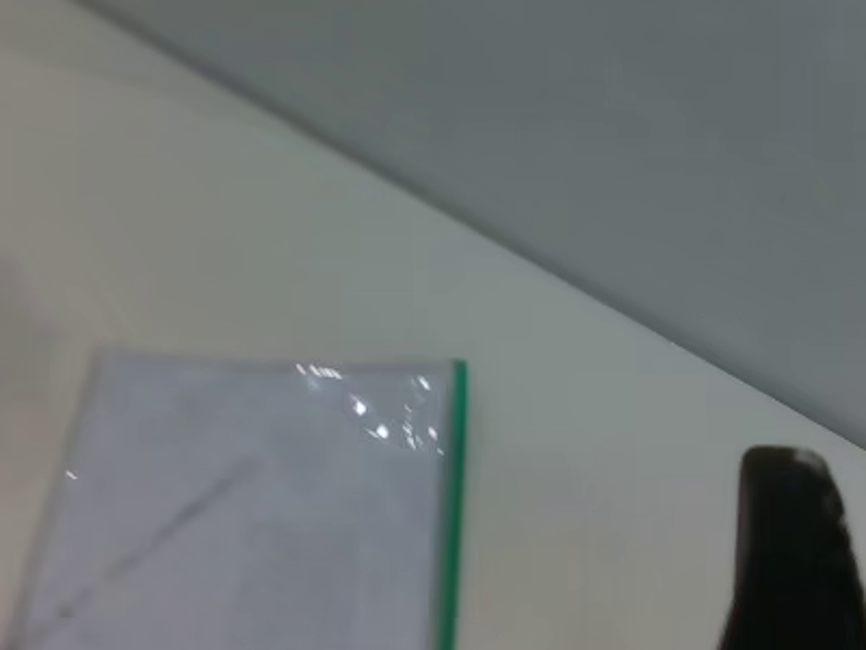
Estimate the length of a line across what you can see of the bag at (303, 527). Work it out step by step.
True size ~ 23.1 cm
Endpoints: (44, 517), (455, 533)
Size in the image = sqrt((455 - 44)**2 + (533 - 517)**2) = 411 px
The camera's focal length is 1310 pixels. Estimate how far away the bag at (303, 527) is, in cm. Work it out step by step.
Distance from the camera = focal length * true size / size in the image = 1310 * 23.1 / 411 = 73.6 cm
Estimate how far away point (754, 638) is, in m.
0.092
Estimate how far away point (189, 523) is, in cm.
75.6
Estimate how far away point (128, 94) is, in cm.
99.2
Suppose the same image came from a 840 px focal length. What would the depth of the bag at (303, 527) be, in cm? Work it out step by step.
Distance from the camera = focal length * true size / size in the image = 840 * 23.1 / 411 = 47.2 cm
